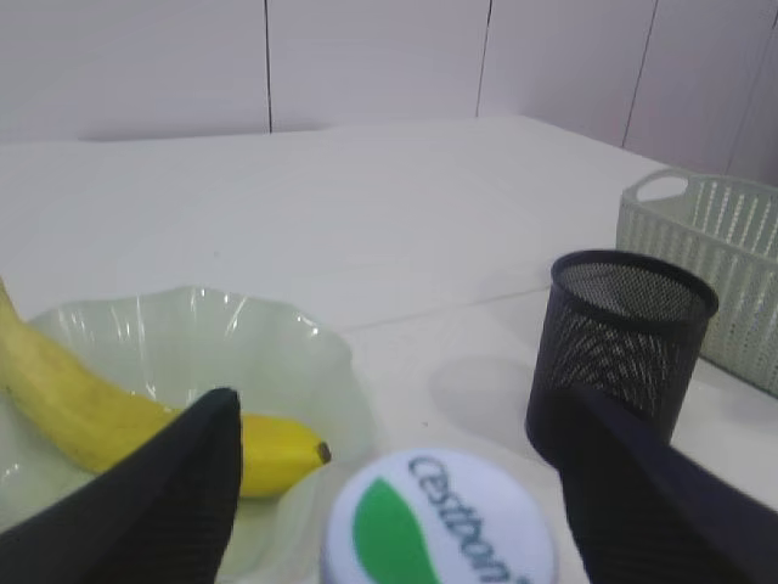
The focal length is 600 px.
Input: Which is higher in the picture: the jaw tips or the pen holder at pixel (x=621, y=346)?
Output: The pen holder at pixel (x=621, y=346)
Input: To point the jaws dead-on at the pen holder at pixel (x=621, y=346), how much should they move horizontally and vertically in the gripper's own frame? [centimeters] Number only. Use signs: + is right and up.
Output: (11.0, -6.5)
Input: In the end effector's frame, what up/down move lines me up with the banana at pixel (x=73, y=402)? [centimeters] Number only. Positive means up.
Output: -9.5
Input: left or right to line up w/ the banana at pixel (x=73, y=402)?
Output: left
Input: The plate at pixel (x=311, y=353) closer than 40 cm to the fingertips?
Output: Yes
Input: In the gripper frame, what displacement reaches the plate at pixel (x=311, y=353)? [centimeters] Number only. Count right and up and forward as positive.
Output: (-4.9, -9.6, 20.6)
